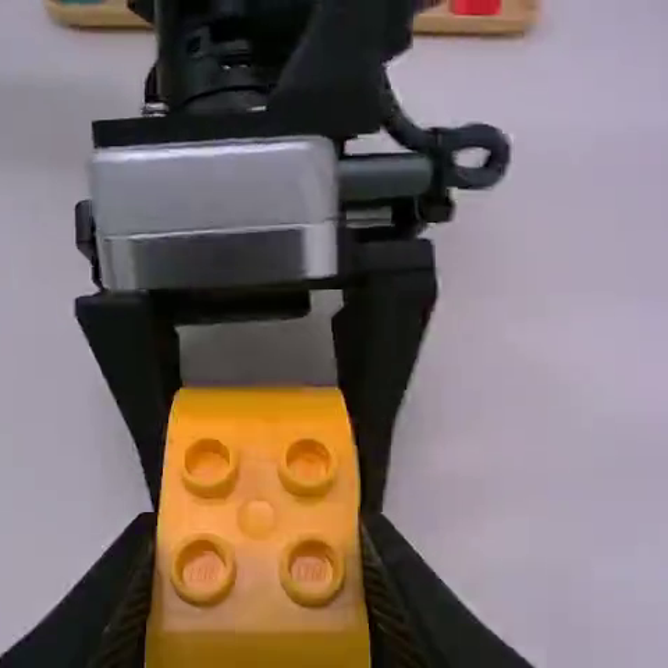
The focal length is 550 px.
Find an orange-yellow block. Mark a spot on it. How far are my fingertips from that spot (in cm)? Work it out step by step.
Where the fingertips would meet: at (263, 540), depth: about 9.5 cm
Orange-yellow block: at (259, 567), depth: about 8.1 cm
Forward = object depth - fingertip depth = 8.1 - 9.5 = -1.4 cm
Right of the fingertips: about -0.1 cm
Down from the fingertips: about -0.1 cm
Straight-line distance = sqrt(forward^2 + right^2 + down^2) = sqrt((-1.4)^2 + (-0.1)^2 + (-0.1)^2) = 1.4 cm
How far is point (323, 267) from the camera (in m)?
0.098
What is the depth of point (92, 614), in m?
0.060
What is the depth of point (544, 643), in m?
0.167
